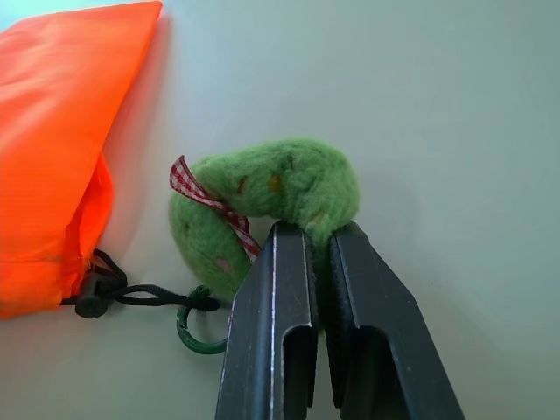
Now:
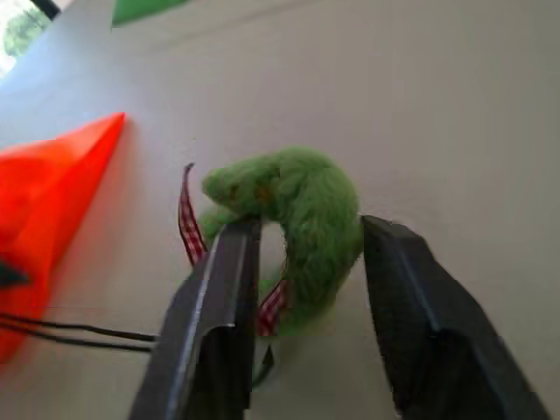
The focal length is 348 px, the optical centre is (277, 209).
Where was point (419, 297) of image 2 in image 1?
on the gripper
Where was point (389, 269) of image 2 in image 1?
on the gripper
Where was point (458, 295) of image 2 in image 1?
on the gripper
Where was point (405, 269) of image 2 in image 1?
on the gripper
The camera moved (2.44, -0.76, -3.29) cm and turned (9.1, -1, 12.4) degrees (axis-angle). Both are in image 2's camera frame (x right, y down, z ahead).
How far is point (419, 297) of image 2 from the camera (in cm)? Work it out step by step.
Match in image 1: it moves with the camera, so can't triangulate
Depth: about 6.3 cm
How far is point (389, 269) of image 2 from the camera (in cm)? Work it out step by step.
Match in image 1: it moves with the camera, so can't triangulate
Depth: about 7.4 cm
